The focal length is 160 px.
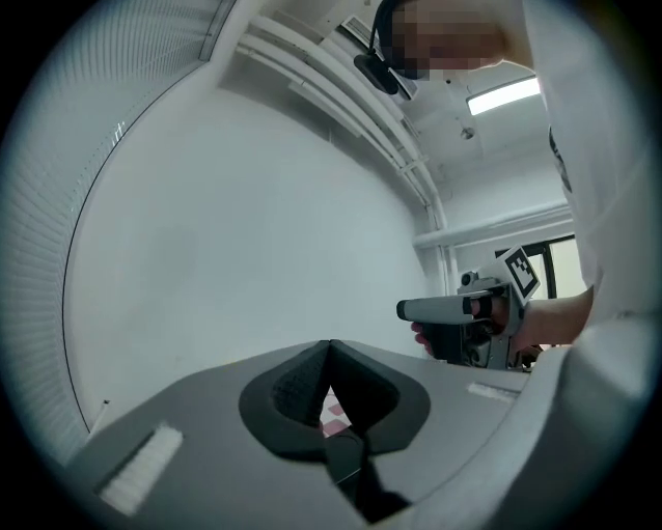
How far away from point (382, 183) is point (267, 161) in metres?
1.55

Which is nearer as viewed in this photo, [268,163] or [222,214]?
[222,214]

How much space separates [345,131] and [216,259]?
6.291ft

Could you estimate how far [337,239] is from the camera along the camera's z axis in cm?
110.8

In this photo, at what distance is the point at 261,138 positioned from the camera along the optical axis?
0.79m

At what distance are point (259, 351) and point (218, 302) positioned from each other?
0.956 feet

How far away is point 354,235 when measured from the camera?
49.23 inches

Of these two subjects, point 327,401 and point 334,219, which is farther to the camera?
point 334,219

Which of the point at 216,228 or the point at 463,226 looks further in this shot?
the point at 463,226

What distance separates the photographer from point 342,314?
1.03 m

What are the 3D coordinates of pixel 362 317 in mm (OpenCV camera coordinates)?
(244, 409, 1161)

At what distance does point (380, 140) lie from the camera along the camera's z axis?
1.38 m

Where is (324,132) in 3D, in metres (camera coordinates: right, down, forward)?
(-0.065, -1.278, 1.235)

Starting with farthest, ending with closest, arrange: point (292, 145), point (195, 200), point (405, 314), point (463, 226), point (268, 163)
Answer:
1. point (463, 226)
2. point (292, 145)
3. point (268, 163)
4. point (195, 200)
5. point (405, 314)

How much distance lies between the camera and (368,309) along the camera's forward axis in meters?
1.23

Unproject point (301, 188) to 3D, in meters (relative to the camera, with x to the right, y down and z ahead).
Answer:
(-0.194, -0.505, 0.956)

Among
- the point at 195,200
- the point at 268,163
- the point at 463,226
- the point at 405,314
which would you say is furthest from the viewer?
the point at 463,226

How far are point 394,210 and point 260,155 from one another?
172.9 cm

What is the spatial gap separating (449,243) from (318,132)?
2.38 metres

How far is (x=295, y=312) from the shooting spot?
0.80m

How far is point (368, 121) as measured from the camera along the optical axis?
1179 mm

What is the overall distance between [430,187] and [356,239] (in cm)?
204.2

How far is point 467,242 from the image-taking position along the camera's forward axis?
6.662 feet
